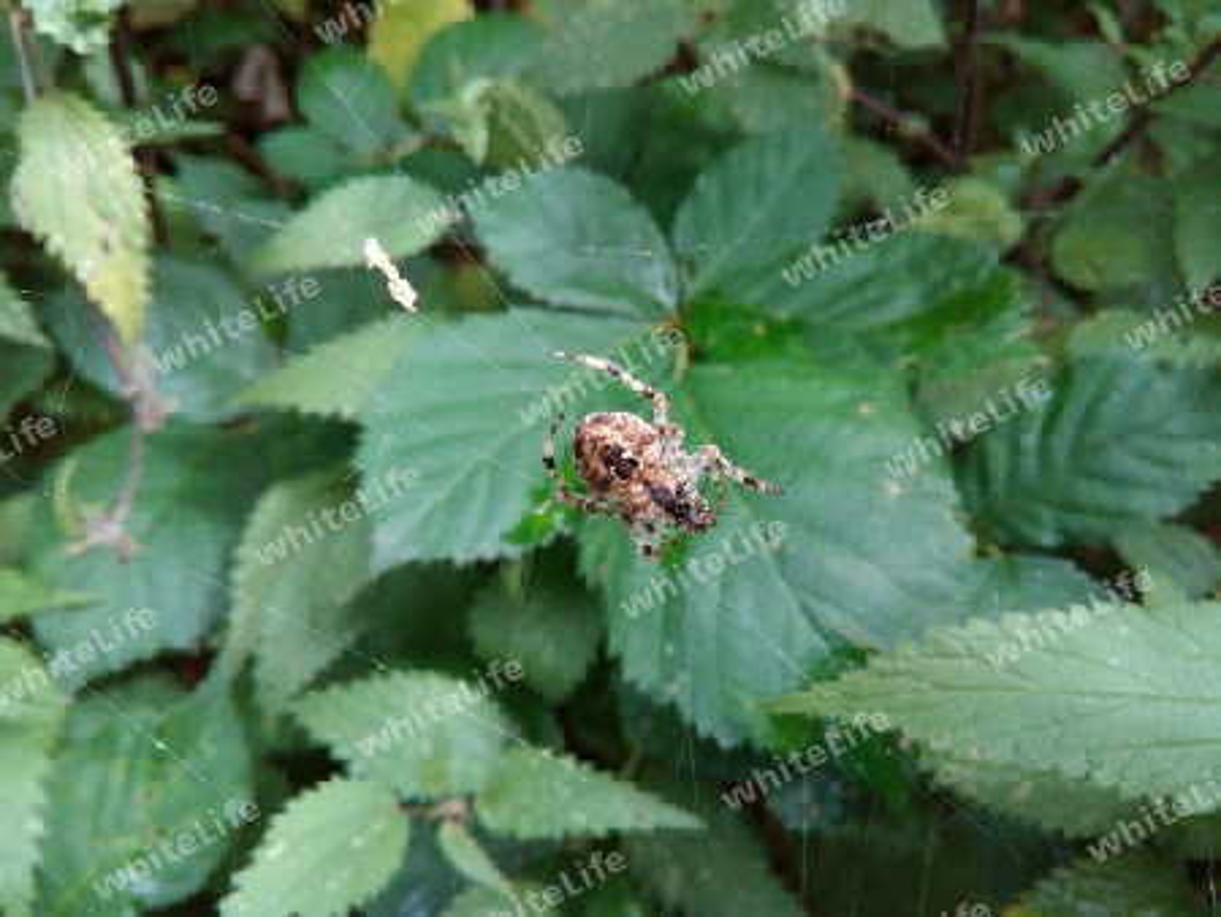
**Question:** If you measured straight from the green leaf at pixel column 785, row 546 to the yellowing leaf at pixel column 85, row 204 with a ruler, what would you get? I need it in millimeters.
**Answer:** 109 mm

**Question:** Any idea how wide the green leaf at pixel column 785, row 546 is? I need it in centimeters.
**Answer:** 5.3 cm

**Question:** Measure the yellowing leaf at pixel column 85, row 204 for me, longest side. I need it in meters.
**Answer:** 0.036 m

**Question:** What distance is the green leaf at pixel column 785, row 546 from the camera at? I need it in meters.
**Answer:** 0.227 m

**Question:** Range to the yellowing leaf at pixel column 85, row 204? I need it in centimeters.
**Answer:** 23.7 cm

